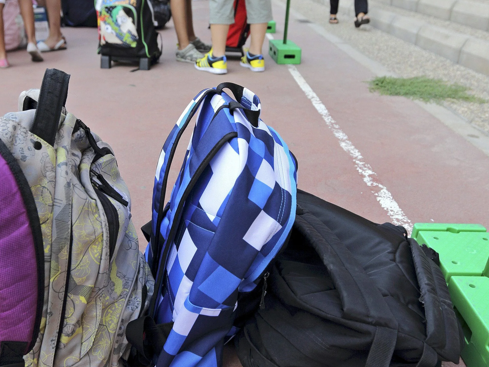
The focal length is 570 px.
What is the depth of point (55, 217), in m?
0.74
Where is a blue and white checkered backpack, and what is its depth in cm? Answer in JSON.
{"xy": [210, 229], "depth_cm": 83.3}
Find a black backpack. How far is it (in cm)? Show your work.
Position in the image: (352, 314)
Endpoints: (272, 266), (457, 362)
Apparent size = sqrt((457 - 272)^2 + (362 - 266)^2) = 208 px
Physical size ≈ 30.0 cm
Depth = focal length * physical size / apparent size = 570 * 30.0 / 208 = 82.2 cm
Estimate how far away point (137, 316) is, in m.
0.90
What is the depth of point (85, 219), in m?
0.78
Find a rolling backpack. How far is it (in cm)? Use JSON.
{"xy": [72, 260], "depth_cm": 76.9}
